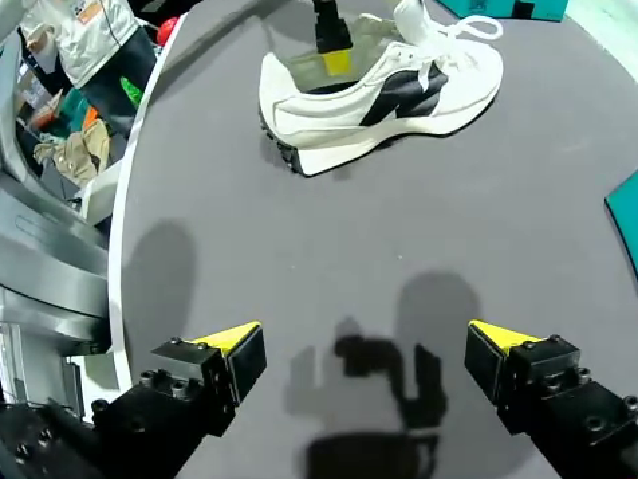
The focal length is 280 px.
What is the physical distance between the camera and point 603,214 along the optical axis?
7.70 inches

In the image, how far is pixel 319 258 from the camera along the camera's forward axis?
10.32 inches

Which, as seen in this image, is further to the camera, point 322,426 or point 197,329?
point 197,329

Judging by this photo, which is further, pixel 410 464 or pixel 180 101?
pixel 180 101

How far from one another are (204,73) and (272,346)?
477 millimetres

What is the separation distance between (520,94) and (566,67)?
0.165 meters

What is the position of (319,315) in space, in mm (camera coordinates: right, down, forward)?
(-1, 67, 245)

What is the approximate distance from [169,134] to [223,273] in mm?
267

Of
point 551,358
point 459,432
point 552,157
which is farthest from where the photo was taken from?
point 552,157

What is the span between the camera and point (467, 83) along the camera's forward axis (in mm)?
236

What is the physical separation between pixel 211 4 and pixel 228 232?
0.841 meters

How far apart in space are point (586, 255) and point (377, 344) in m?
0.232

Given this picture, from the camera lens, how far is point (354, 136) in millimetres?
257

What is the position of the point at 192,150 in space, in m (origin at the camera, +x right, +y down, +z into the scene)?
(-0.182, -0.120, 0.359)

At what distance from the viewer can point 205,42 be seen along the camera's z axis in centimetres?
49.5

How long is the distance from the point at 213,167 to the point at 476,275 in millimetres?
320

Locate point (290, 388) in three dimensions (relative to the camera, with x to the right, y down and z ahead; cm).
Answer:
(-3.0, 13.2, 22.9)

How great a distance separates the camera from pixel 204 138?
36.1 centimetres

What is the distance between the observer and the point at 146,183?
0.366 metres

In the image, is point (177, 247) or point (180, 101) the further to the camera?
point (180, 101)

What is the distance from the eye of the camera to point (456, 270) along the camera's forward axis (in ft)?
0.746

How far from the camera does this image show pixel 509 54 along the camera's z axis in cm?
29.8

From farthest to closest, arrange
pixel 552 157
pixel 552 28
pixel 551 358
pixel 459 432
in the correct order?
1. pixel 552 28
2. pixel 552 157
3. pixel 459 432
4. pixel 551 358
